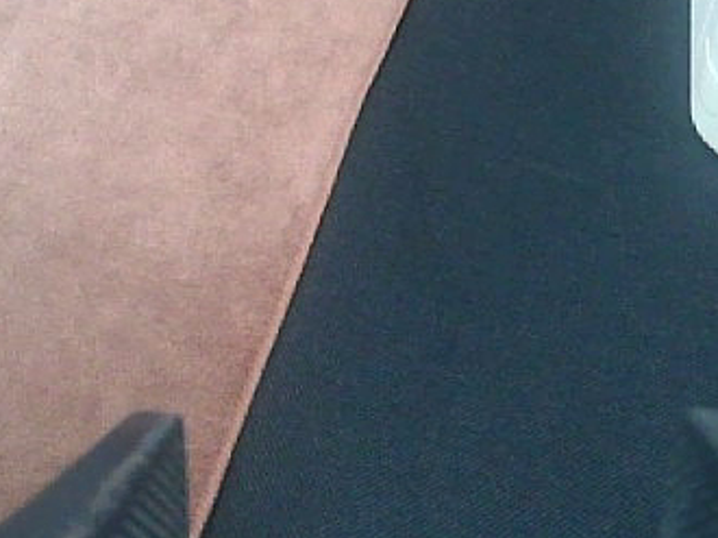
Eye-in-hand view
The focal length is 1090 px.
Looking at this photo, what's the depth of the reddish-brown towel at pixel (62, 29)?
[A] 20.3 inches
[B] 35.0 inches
A
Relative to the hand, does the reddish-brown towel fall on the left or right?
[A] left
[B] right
A
